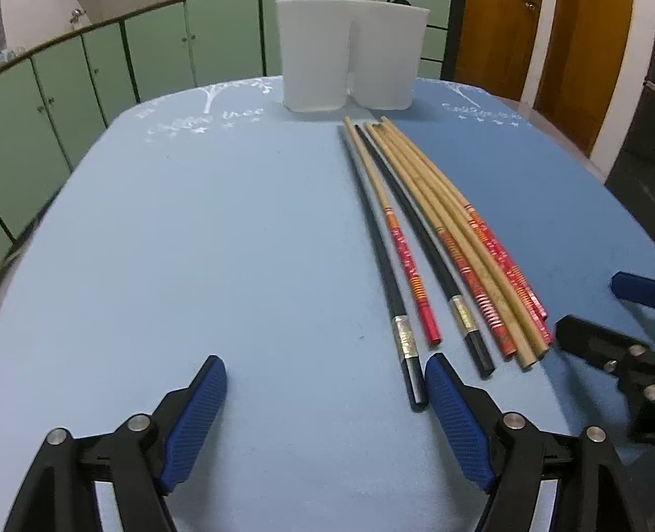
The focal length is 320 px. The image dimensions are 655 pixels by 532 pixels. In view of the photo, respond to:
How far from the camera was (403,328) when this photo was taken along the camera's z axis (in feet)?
0.429

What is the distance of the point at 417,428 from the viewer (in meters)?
0.105

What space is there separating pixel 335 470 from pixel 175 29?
218.9 centimetres

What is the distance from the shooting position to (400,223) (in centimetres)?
18.1

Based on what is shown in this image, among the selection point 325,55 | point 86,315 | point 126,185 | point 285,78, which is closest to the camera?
point 86,315

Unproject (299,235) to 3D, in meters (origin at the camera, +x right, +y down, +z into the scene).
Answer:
(-0.015, -0.017, 0.173)

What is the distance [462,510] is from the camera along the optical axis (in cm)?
8.1

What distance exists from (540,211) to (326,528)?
0.242 m

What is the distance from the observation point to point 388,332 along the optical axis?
13.3cm

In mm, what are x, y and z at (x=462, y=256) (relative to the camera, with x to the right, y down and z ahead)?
(72, -6, 159)

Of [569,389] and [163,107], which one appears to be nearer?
[569,389]

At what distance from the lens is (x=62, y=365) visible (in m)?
0.112

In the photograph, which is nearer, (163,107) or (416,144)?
(416,144)

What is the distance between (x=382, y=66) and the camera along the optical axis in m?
0.267

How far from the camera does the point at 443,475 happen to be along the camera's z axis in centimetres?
9.1

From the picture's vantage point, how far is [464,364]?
122 mm

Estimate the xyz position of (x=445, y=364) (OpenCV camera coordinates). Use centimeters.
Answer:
(4.2, 3.5, 10.3)

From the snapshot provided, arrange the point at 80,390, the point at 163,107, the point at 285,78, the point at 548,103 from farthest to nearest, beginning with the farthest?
the point at 548,103 > the point at 163,107 > the point at 285,78 > the point at 80,390

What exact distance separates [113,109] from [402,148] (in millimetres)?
2006

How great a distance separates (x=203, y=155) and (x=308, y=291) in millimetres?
165

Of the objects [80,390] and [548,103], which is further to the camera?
[548,103]

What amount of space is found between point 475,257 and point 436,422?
9.1cm

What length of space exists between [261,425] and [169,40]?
86.07 inches
